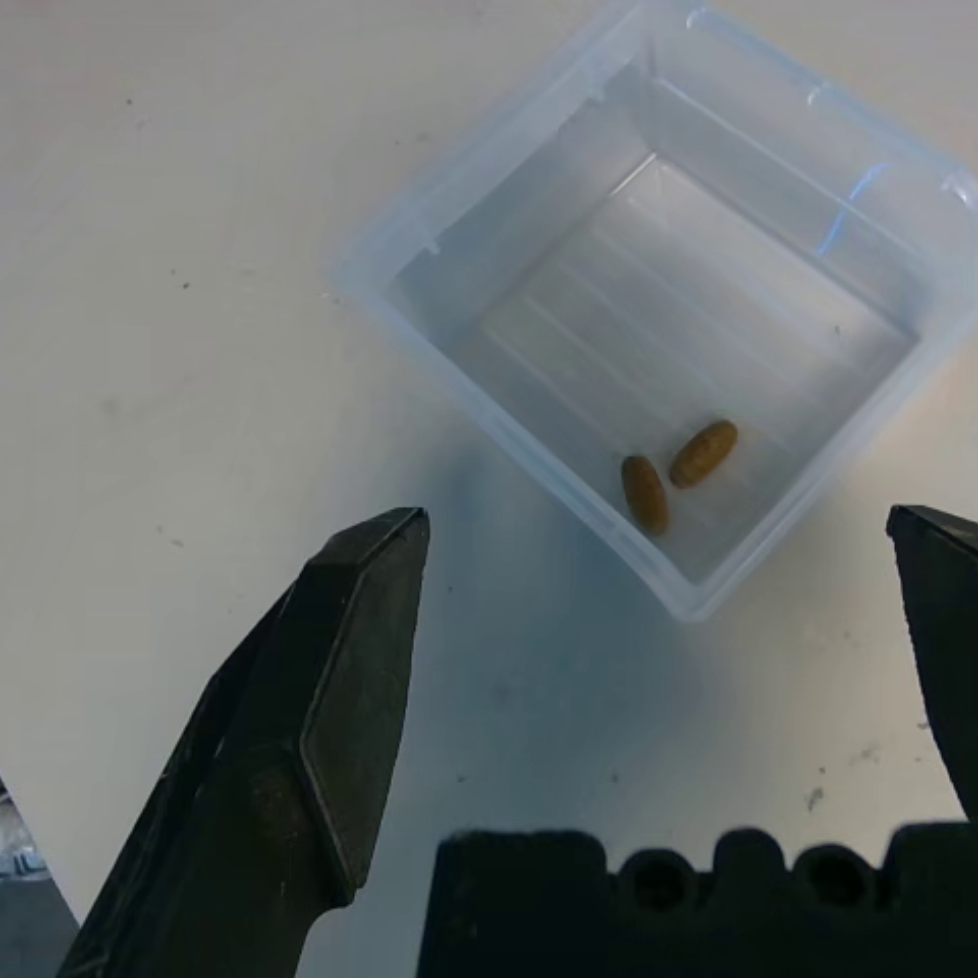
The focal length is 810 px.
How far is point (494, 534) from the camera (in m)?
0.180
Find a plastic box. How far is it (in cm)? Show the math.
Position in the image: (671, 304)
Endpoints: (508, 453), (852, 98)
Size in the image = √((852 − 508)² + (453 − 98)²) = 494 px
Actual size ≈ 11.7 cm
Depth = focal length × actual size ÷ size in the image = 810 × 11.7 ÷ 494 = 19.2 cm
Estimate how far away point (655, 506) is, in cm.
17.4
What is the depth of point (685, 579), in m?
0.170
